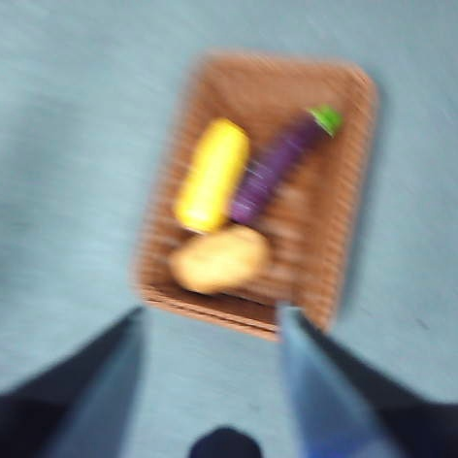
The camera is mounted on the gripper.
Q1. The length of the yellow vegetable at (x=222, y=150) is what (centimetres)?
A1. 12.9 centimetres.

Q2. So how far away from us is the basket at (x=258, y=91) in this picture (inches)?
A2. 20.0 inches.

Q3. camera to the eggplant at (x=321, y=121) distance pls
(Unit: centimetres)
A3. 48.1 centimetres.

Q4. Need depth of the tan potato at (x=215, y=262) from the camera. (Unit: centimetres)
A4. 42.3 centimetres.

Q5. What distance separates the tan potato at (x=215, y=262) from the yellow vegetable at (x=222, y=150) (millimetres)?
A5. 129 millimetres.

